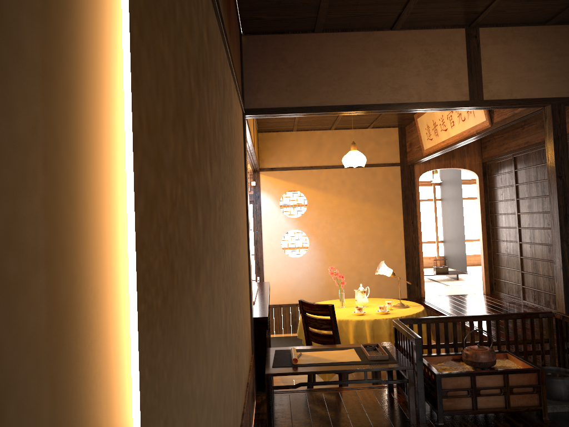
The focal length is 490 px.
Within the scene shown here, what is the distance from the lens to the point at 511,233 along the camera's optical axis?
6.85 metres

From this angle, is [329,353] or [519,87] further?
[519,87]

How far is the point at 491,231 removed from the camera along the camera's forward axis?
745cm

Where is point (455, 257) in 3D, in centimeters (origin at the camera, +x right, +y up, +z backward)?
(381, -129, -1095)

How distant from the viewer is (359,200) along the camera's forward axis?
747cm

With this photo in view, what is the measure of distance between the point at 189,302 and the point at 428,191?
15.8 metres

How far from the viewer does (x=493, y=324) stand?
5420 millimetres

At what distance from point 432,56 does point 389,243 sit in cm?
422

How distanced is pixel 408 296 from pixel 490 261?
1372mm

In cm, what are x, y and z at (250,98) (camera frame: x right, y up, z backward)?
(-25, 73, -358)

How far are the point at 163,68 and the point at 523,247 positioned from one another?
6563 mm

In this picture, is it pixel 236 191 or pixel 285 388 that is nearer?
pixel 236 191

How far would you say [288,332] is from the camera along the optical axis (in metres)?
7.34

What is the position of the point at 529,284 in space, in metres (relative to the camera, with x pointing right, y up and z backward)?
(3.15, -1.10, -6.33)

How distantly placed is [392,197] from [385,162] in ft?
1.79

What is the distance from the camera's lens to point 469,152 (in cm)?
755

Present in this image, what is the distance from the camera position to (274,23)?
11.3 ft

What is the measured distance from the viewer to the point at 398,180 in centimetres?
750

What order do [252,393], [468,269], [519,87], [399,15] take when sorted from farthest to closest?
[468,269], [519,87], [399,15], [252,393]

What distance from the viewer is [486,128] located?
4715 millimetres

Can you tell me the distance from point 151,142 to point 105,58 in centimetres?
15

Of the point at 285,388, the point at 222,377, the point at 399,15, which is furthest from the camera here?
the point at 399,15

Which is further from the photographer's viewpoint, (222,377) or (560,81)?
(560,81)
